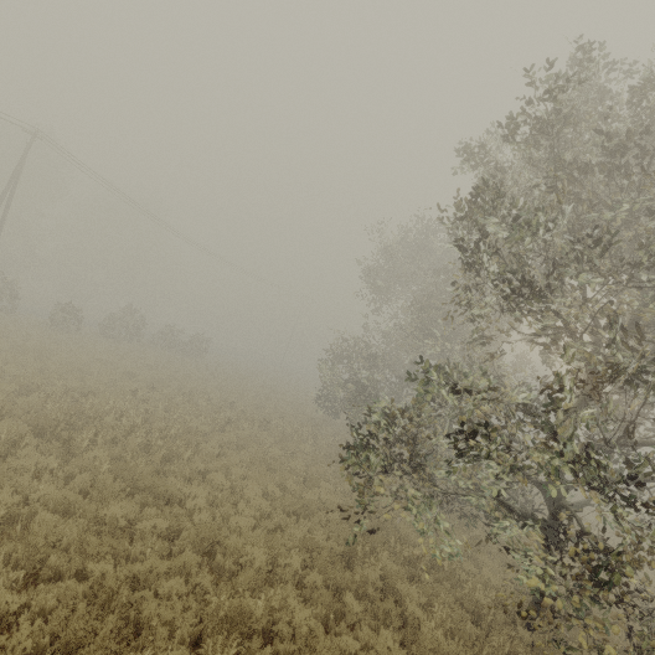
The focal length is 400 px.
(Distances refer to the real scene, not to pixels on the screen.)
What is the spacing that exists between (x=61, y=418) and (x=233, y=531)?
6.69 metres

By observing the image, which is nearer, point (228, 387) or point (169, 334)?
point (228, 387)

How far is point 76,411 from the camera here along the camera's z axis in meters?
12.4

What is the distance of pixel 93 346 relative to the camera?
27.3m

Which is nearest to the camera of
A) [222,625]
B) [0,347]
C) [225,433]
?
[222,625]

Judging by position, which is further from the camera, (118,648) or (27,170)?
(27,170)

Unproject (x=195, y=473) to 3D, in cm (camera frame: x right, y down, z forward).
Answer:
(-384, 425, 1166)

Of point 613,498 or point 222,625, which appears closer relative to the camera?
point 613,498

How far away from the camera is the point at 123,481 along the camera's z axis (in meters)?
10.00

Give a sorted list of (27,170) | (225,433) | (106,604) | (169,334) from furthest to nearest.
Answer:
(27,170) > (169,334) > (225,433) > (106,604)

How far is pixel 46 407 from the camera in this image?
13.0 metres

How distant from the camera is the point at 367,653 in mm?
6584

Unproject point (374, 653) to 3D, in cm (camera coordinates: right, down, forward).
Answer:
(76, 528, 649)

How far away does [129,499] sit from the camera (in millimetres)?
9479

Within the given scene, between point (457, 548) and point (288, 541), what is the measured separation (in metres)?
4.15

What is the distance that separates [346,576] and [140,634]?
4.37 m

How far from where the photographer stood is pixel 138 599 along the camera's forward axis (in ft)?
21.0

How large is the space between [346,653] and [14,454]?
8703 mm

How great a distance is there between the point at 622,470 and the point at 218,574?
9346 millimetres
